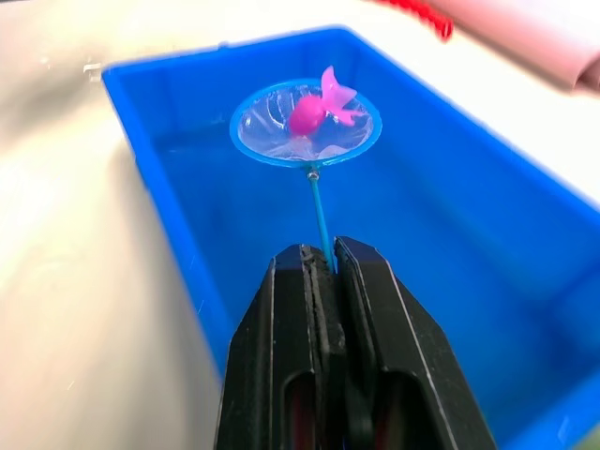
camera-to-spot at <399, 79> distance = 252 mm.
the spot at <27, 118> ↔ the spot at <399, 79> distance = 324 mm.
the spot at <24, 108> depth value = 337 mm.
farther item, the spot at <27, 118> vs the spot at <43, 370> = The spot at <27, 118>.
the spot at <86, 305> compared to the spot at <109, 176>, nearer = The spot at <86, 305>.
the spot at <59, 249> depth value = 233 mm.
